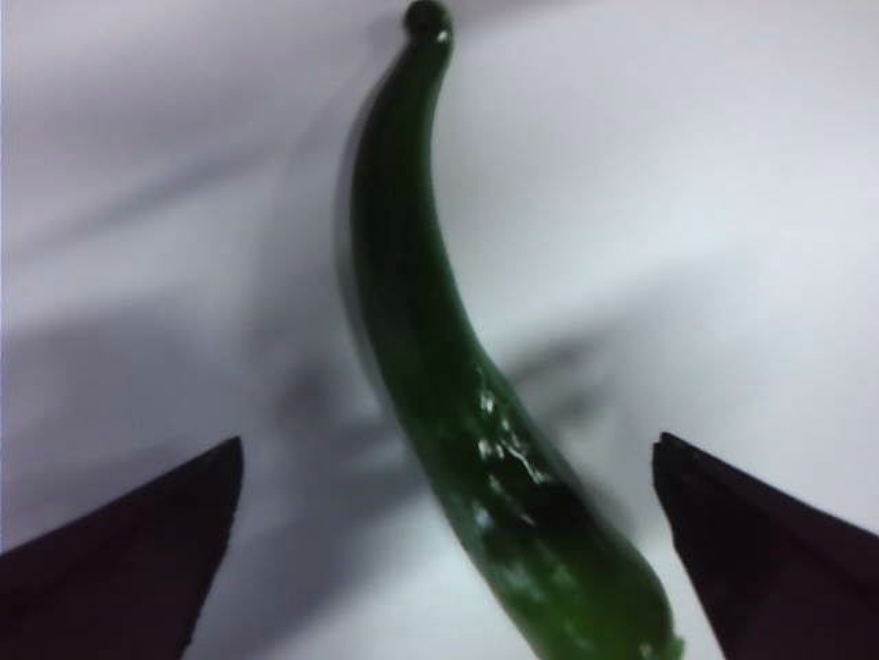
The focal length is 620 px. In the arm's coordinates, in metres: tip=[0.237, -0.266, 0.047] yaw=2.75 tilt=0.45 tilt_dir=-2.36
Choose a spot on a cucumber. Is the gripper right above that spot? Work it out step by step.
Cucumber: at (447, 373)
Spot straight below the gripper: (449, 457)
Offset right in the image ≈ -0.001 m
Offset up in the image ≈ 0.018 m
Image right, in the arm's axes = (cos(yaw), sin(yaw)) = (cos(2.75), sin(2.75)) = (-0.924, 0.382)
Image up, in the arm's axes = (-sin(yaw), cos(yaw)) = (-0.382, -0.924)
Move = offset right × image right + offset up × image up = -0.001 × (-0.924, 0.382) + 0.018 × (-0.382, -0.924) = (-0.006, -0.017) m
New position = tip + move = (0.237, -0.266) + (-0.006, -0.017) = (0.231, -0.283) m
Length of the move = √((-0.006)² + (-0.017)²) = 0.018 m
Lined up (within 0.02 m)? 0.018 < 0.02, so yes
